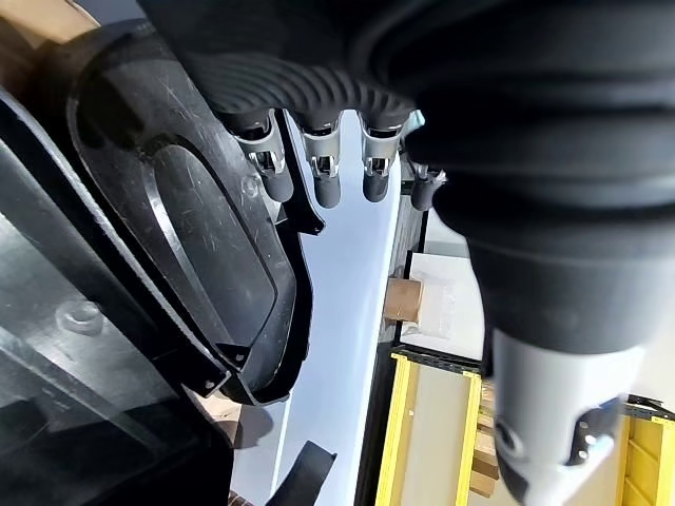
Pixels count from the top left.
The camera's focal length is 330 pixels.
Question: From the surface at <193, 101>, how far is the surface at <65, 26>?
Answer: Estimated: 6.4 cm.

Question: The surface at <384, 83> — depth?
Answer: Around 6.5 cm.

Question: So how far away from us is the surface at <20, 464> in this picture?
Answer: I'd say 14.0 cm.

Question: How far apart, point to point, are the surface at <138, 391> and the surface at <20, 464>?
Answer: Estimated: 5.1 cm.

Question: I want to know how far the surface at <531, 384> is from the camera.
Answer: The depth is 6.5 cm.

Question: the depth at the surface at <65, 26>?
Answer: That's 14.0 cm.

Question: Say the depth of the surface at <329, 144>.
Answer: Its depth is about 14.5 cm.

